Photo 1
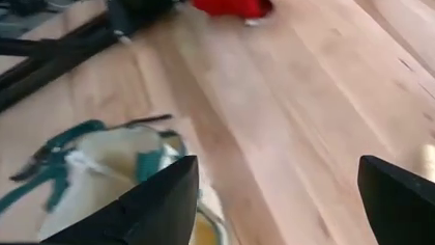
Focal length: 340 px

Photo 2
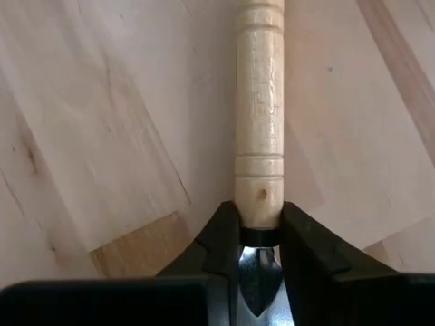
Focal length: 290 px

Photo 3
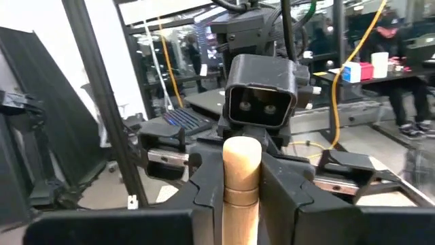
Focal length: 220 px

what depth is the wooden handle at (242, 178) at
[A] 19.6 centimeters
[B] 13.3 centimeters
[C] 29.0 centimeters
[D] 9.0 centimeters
D
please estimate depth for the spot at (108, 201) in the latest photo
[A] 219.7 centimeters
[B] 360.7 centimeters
A
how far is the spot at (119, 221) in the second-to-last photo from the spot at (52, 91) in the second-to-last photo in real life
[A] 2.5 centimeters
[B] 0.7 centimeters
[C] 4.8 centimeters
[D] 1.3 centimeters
C
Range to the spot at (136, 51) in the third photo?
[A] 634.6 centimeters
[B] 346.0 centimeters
B
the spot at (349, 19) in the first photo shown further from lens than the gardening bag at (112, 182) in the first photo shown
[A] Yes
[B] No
A
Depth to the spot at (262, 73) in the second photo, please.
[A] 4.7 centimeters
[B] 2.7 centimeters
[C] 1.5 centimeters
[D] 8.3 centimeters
D
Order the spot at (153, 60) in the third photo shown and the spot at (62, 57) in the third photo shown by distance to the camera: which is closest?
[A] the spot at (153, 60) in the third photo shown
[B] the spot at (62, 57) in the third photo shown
B
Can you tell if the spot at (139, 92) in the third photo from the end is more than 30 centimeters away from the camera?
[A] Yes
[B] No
A
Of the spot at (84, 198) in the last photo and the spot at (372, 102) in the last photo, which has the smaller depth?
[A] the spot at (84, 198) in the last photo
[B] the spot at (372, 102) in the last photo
A
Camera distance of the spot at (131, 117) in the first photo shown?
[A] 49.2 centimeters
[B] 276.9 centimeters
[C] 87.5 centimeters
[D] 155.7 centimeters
A
